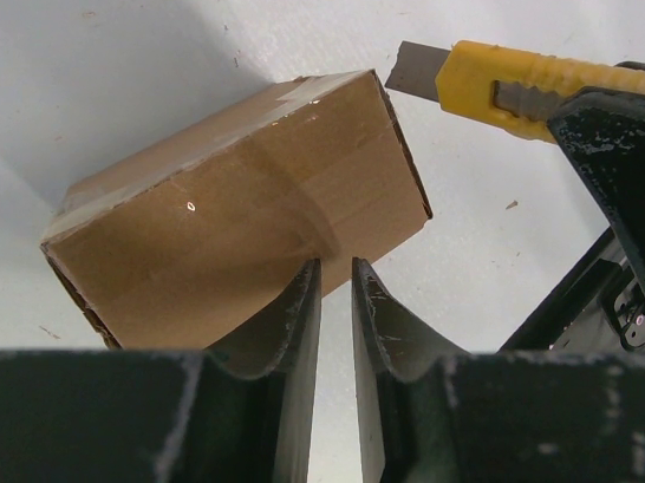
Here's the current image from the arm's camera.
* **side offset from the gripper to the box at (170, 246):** Left 5 cm.
